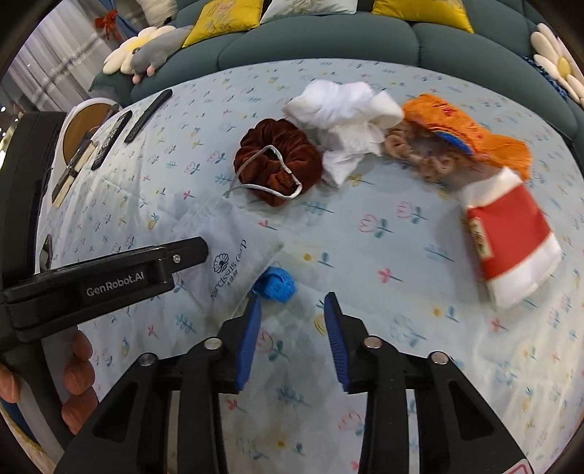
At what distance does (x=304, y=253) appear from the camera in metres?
0.159

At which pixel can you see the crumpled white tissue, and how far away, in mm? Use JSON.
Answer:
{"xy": [347, 117], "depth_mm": 149}

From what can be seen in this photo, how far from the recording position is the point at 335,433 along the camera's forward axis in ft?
0.347

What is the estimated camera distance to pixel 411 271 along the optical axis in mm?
136

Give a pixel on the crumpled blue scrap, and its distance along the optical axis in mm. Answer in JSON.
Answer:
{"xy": [276, 283], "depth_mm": 134}

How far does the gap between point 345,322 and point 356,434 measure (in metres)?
0.090

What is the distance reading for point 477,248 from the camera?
111 millimetres

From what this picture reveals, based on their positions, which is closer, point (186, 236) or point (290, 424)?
point (290, 424)

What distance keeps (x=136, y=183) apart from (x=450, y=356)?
1.245ft

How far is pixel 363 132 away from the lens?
15.9 cm

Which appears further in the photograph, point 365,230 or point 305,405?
point 365,230

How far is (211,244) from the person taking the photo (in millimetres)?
160

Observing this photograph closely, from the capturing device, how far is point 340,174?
0.546 ft

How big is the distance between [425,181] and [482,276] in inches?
3.48

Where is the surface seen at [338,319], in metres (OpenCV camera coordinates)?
(0.020, 0.032, 0.093)

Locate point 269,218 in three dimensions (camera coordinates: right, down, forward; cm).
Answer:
(-1.8, -2.1, 17.5)

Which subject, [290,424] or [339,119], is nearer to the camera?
[290,424]

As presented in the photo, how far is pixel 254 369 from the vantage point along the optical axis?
5.24 inches

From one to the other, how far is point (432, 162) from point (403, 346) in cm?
13.8
